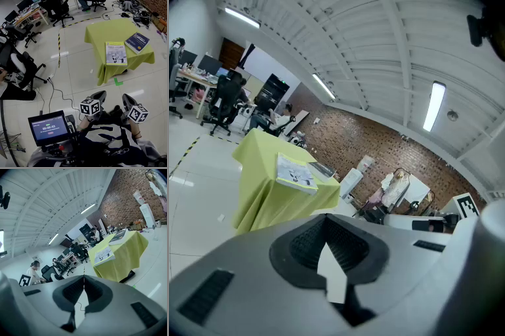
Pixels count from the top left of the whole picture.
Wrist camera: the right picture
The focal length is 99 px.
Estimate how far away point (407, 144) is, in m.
2.19
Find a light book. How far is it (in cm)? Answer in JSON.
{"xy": [296, 174], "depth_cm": 46.2}
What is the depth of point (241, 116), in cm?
292.4
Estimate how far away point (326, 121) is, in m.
4.10
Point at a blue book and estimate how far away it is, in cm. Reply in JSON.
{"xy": [322, 170], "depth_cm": 71.5}
